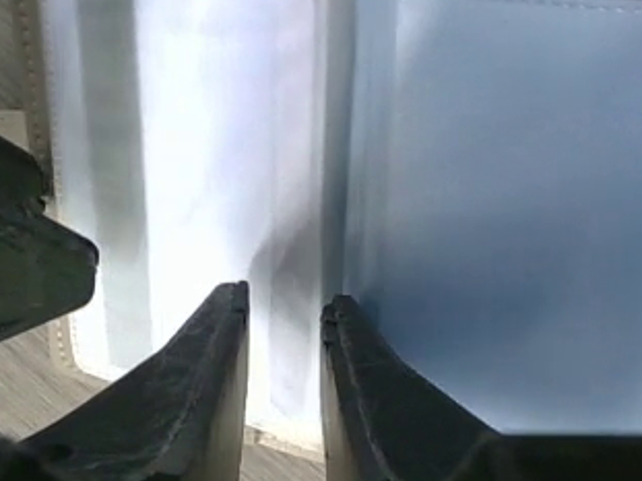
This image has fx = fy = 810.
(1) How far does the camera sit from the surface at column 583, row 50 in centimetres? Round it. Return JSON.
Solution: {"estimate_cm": 11}
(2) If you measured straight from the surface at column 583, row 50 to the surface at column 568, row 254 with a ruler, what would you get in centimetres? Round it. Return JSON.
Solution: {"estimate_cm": 3}
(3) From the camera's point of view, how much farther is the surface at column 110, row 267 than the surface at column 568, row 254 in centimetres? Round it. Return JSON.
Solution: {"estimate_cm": 5}
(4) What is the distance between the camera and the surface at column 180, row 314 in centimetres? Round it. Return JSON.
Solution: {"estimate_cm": 17}
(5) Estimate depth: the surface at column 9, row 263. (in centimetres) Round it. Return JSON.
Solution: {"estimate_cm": 14}
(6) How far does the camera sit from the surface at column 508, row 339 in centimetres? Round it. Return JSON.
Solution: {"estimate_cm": 13}
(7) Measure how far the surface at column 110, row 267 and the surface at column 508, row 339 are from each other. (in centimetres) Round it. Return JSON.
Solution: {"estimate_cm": 9}
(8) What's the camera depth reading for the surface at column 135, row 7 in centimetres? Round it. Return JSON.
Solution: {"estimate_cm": 15}
